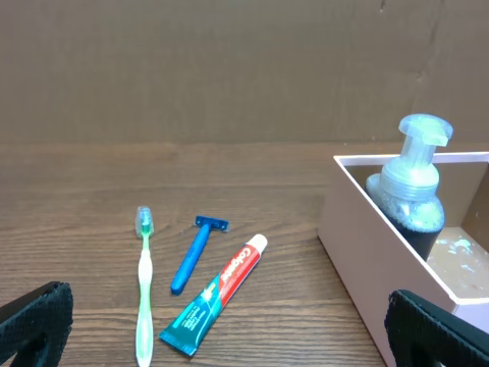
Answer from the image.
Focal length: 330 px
<question>Distance between end-effector fingertips and the box at (484, 276), in millimeters?</question>
<answer>The separation between the fingertips and the box at (484, 276) measures 359 millimetres.</answer>
<question>how far r the fingers from the toothbrush at (144, 227)
In millimeters, please.</question>
<answer>Distance from the fingertips to the toothbrush at (144, 227): 292 millimetres.</answer>
